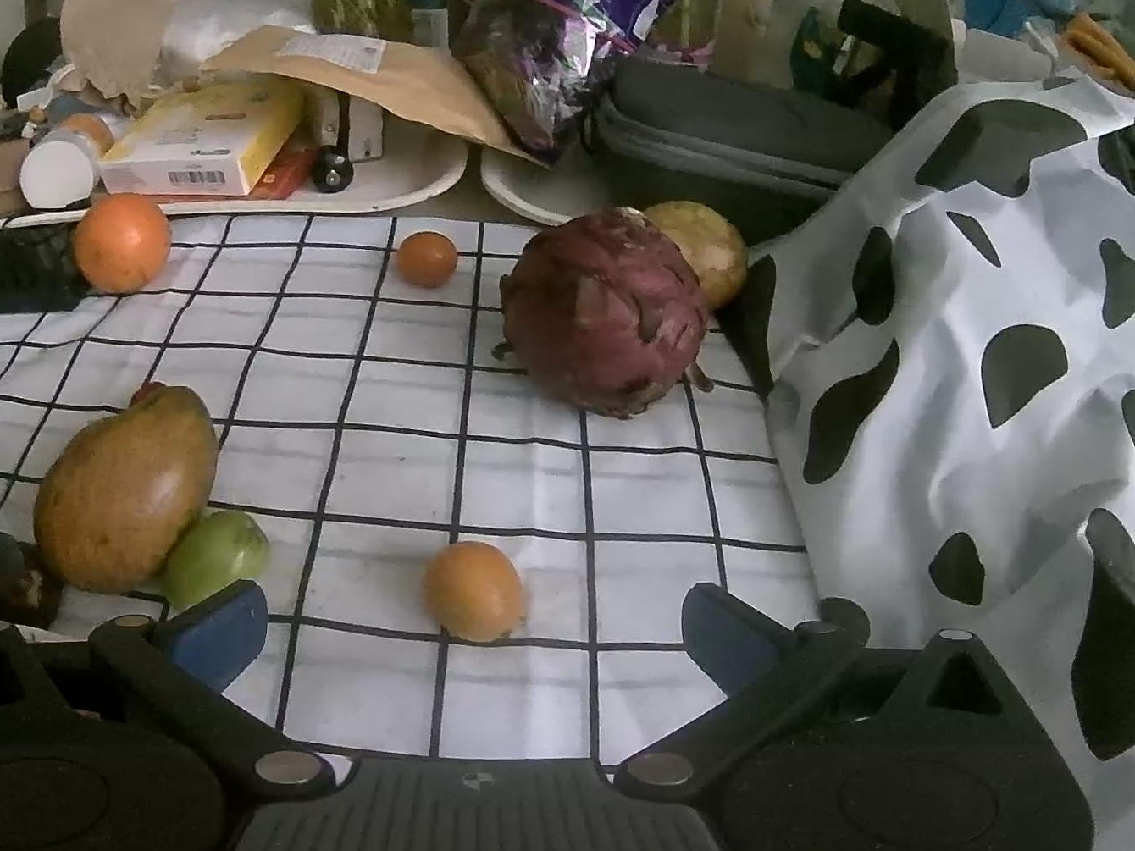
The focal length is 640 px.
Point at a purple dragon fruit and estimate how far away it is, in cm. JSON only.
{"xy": [604, 319], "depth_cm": 20.3}
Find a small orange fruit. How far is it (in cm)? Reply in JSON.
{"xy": [474, 590], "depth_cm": 17.4}
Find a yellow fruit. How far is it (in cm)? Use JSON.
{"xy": [705, 247], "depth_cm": 25.7}
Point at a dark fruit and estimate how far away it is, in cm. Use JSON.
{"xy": [15, 594], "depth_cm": 15.5}
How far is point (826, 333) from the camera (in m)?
0.239
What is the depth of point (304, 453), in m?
0.227
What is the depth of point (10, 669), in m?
0.063
